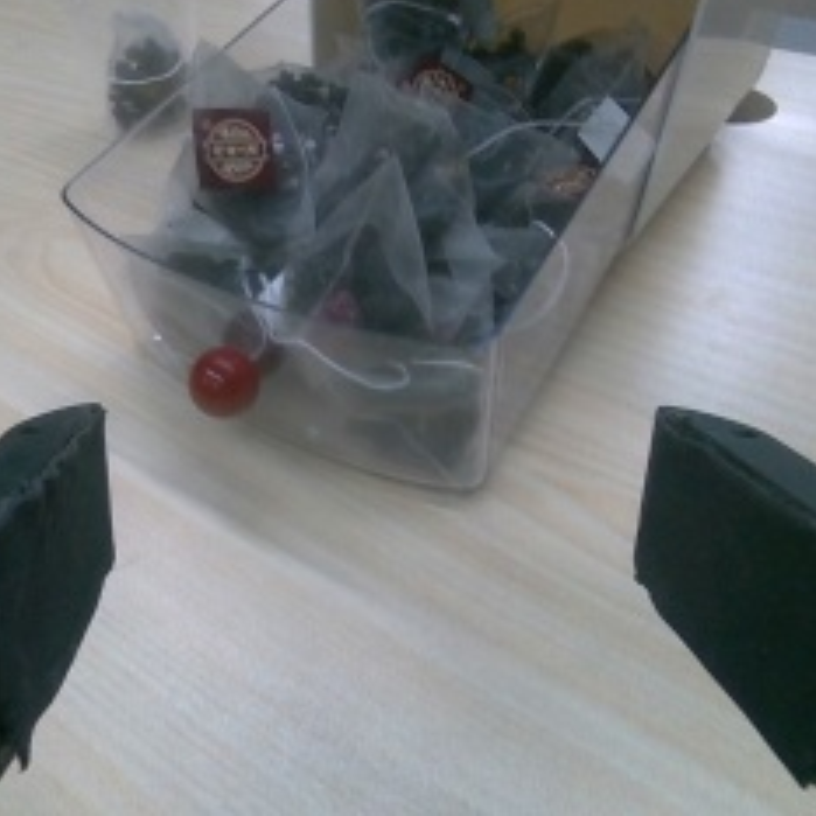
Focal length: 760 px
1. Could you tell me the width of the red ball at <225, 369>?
0.016 m.
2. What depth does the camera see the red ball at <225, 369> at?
0.181 m.
